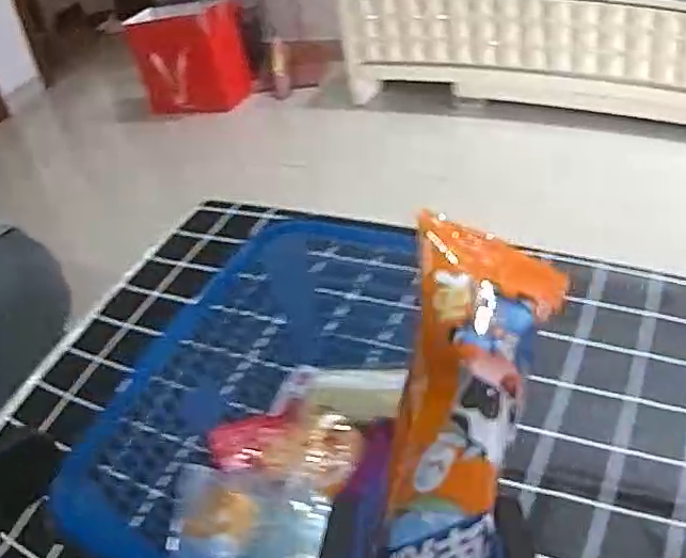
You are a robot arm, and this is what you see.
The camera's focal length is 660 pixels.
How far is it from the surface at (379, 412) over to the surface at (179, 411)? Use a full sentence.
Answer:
Taking depth into account, the surface at (379, 412) and the surface at (179, 411) are 13.6cm apart.
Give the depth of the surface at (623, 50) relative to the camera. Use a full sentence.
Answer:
The camera's distance to the surface at (623, 50) comes out to 147.5cm.
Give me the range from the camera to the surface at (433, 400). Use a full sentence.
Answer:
The camera's distance to the surface at (433, 400) comes out to 11.4cm.
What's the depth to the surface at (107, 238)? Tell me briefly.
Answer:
The surface at (107, 238) lies at roughly 168.0cm from the camera.
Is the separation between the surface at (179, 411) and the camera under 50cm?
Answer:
yes
